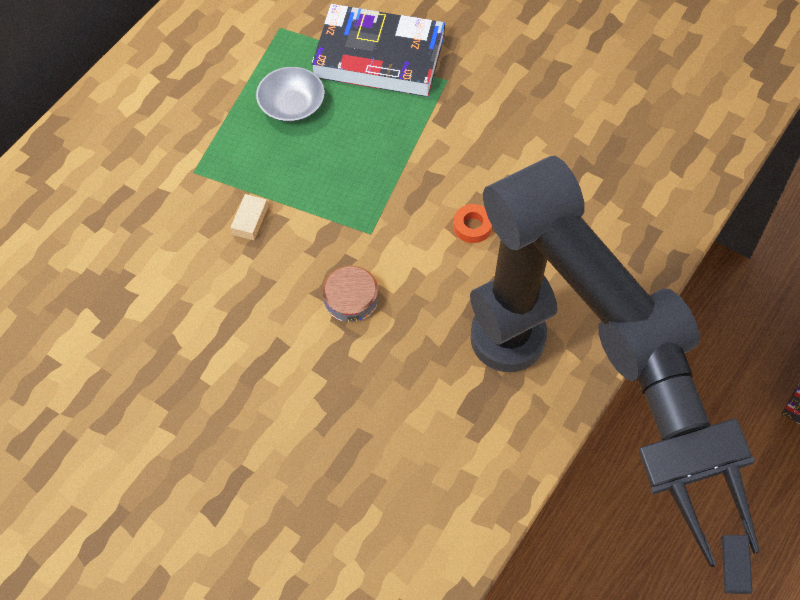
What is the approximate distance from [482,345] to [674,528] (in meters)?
1.050

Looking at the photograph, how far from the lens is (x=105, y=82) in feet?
6.860

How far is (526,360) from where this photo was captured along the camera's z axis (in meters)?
1.790

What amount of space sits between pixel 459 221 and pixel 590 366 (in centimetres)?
31.4

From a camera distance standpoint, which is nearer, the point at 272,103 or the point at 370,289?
the point at 370,289

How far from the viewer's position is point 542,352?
1.825 m

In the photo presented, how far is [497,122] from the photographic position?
6.702 ft

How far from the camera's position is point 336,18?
6.923 ft

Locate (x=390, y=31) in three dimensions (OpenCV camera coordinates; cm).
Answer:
(-1.6, -46.6, 209.5)

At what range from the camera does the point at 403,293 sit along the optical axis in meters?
1.883

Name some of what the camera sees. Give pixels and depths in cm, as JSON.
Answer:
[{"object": "bowl", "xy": [290, 93], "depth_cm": 207.0}]

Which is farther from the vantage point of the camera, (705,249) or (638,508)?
(638,508)

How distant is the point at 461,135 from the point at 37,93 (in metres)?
0.762

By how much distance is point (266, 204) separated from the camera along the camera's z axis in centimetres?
194.8

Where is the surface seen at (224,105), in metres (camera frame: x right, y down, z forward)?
(-0.300, -0.333, 2.065)

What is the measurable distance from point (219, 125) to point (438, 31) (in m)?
0.413

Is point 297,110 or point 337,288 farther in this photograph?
point 297,110

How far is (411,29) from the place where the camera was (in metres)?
2.097
